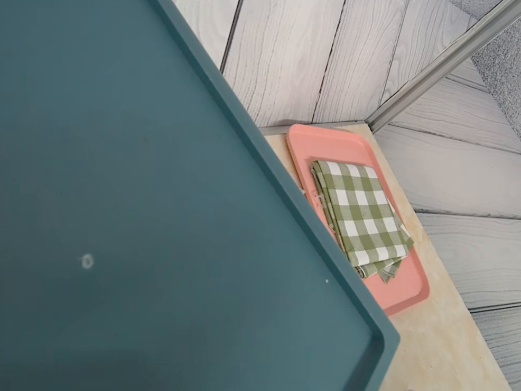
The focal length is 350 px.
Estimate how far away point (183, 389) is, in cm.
10.7
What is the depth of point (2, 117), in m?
0.121
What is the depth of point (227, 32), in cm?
35.4
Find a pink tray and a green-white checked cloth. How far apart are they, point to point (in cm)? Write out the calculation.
Pink tray: at (314, 144), depth: about 56.8 cm
Green-white checked cloth: at (374, 238), depth: about 54.5 cm
Difference across the image: about 16.6 cm
Depth difference = 56.8 - 54.5 = 2.3 cm
Distance = sqrt(difference across the image^2 + depth difference^2) = sqrt(16.6^2 + 2.3^2) = 16.8 cm
